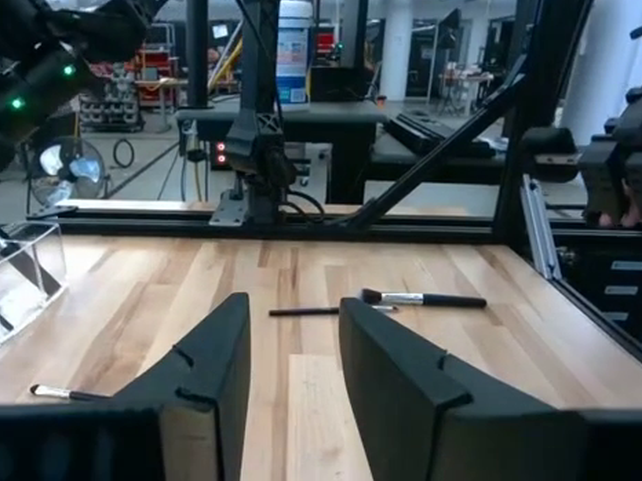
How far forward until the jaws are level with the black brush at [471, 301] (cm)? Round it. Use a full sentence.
Along the gripper's pointing direction, the black brush at [471, 301] lies ahead of the fingertips by 34 centimeters.

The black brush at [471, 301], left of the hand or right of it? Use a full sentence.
To line up with the black brush at [471, 301], the gripper must shift right.

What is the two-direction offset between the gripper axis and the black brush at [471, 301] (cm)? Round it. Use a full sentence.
Move the gripper 22 centimeters to the right and 18 centimeters down.

